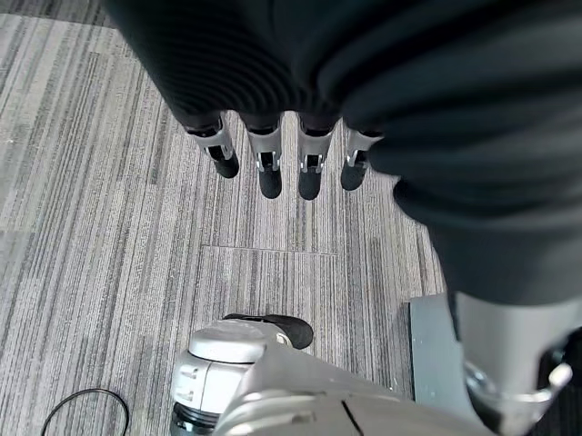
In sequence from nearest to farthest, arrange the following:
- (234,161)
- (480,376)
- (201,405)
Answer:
(480,376) → (234,161) → (201,405)

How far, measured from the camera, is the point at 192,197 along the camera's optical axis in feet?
2.052

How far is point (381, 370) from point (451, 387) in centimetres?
16.5

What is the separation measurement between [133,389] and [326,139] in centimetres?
58.9

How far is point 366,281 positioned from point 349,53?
655 millimetres

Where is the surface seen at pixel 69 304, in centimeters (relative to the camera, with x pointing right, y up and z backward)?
(-42.1, -12.9, -52.4)

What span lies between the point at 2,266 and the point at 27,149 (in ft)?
0.791

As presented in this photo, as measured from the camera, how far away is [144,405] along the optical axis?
1.679ft

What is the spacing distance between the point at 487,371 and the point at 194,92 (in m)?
0.108

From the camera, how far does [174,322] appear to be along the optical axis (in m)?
0.554

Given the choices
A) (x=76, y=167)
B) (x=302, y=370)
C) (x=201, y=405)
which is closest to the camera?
(x=302, y=370)

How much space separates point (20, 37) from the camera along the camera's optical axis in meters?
0.627

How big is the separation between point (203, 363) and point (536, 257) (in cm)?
27.8

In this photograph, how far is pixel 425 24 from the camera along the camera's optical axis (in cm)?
3.9

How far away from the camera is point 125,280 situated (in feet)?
1.819

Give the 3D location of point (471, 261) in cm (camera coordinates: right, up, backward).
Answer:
(3.7, -0.6, -6.1)

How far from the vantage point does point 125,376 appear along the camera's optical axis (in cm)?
51.6

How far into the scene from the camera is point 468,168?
0.157ft

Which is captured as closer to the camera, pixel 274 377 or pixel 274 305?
pixel 274 377

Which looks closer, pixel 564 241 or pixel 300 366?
pixel 564 241

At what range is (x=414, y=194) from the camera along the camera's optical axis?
0.064 metres

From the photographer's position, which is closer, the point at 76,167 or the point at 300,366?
the point at 300,366

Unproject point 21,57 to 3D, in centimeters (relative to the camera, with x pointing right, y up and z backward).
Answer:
(-61.3, 39.5, -61.6)
